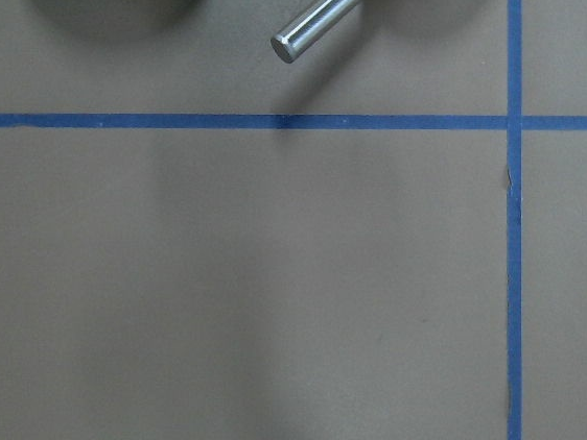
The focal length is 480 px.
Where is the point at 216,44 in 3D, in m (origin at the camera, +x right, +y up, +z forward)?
(-0.053, 0.122, 0.338)

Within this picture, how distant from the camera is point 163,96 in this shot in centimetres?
33.7

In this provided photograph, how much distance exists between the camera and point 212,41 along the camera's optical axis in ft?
1.109

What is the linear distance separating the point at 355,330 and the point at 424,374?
2.24 inches

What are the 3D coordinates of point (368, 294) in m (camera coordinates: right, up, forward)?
(0.052, -0.052, 0.334)

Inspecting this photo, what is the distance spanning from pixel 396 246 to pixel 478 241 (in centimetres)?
5.8

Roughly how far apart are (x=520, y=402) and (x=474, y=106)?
0.209 metres

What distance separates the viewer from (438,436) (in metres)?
0.332

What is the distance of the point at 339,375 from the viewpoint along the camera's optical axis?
332mm

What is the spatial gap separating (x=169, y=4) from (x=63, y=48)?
0.262 ft

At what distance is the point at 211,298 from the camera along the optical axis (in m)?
0.333

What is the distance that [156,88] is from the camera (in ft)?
1.104

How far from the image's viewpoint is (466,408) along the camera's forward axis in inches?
13.09

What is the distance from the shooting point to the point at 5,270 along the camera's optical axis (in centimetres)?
33.1

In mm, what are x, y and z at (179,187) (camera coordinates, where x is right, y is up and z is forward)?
(-79, 23, 335)

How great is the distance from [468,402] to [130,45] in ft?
1.122

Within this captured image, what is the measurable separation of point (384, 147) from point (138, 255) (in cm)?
18.7

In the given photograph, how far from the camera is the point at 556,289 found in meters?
0.336
